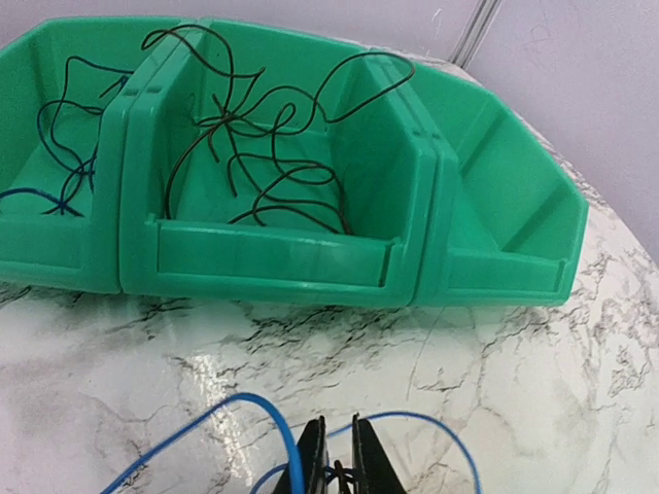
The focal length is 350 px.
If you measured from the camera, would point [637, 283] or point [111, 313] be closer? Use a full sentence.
Between point [637, 283] and point [111, 313], the lens is nearest to point [111, 313].
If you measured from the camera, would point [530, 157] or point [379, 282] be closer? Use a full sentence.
Between point [530, 157] and point [379, 282], the lens is nearest to point [379, 282].
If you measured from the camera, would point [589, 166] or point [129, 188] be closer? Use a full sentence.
Between point [589, 166] and point [129, 188], the lens is nearest to point [129, 188].
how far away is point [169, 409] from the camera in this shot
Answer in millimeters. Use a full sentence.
Judging by eye, point [169, 409] is 118mm from the camera.
